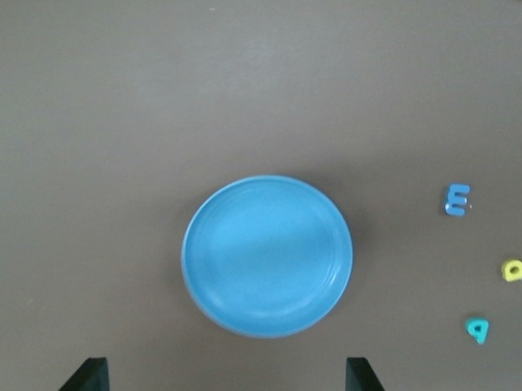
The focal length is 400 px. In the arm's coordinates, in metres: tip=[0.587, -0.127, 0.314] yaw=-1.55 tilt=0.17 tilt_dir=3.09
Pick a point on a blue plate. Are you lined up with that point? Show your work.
Blue plate: at (266, 257)
Where the gripper would land: (247, 198)
Gap right in the picture ≈ 0.020 m
Gap up in the picture ≈ -0.072 m
Picture right, in the arm's axes = (cos(yaw), sin(yaw)) = (cos(-1.55), sin(-1.55)) = (0.021, -1.000)
Picture up, in the arm's axes = (-sin(yaw), cos(yaw)) = (1.000, 0.021)
Move = gap right × picture right + gap up × picture up = 0.020 × (0.021, -1.000) + (-0.072) × (1.000, 0.021) = (-0.072, -0.022) m
Goal = tip + move = (0.587, -0.127) + (-0.072, -0.022) = (0.515, -0.149) m
Distance to move = √((-0.072)² + (-0.022)²) = 0.075 m
Lined up (within 0.02 m)? 0.075 ≥ 0.02, so no
